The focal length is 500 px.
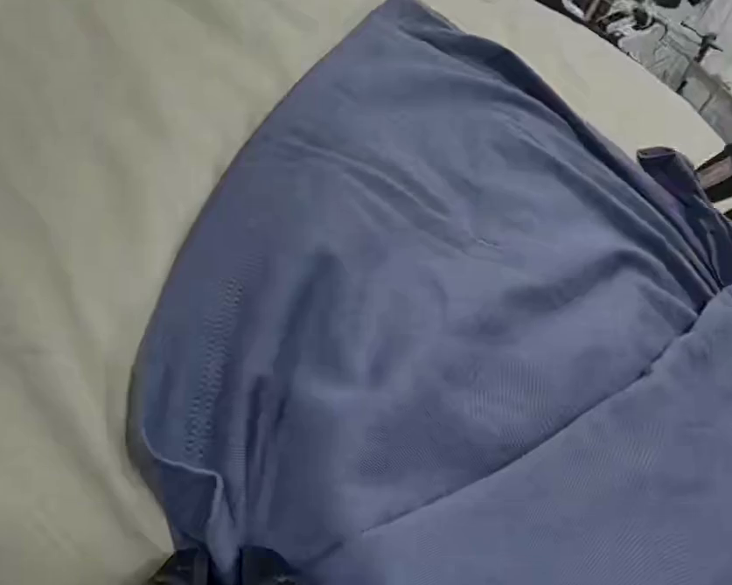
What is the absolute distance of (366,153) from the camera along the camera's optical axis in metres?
0.212

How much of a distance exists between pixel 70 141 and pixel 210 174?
4.8 centimetres

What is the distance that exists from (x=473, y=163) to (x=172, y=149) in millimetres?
154

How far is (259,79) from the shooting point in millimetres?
209

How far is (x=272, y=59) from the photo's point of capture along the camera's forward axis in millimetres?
227

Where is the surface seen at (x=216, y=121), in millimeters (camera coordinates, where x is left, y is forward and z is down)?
(53, 176, -66)

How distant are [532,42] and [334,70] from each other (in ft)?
1.299

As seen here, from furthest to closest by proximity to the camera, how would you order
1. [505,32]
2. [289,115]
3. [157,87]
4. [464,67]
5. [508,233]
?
[505,32] > [464,67] > [508,233] > [289,115] > [157,87]

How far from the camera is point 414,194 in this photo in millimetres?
225

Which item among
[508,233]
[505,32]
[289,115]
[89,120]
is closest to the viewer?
[89,120]

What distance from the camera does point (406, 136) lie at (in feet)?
0.744

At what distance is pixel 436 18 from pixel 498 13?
11.00 inches

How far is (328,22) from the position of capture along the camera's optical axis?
293mm

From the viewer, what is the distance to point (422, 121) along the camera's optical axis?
242 mm

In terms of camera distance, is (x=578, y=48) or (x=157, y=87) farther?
(x=578, y=48)

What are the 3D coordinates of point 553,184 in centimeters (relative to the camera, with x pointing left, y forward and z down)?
(-11.3, 28.6, -6.4)

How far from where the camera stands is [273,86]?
210mm

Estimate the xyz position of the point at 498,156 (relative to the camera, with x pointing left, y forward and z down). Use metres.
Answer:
(-0.073, 0.261, -0.072)

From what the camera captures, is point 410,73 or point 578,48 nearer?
point 410,73

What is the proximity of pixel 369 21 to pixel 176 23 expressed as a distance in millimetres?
142

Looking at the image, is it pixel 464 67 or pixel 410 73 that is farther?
pixel 464 67

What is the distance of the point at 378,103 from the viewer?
234 mm

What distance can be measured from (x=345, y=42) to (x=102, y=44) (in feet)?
0.465
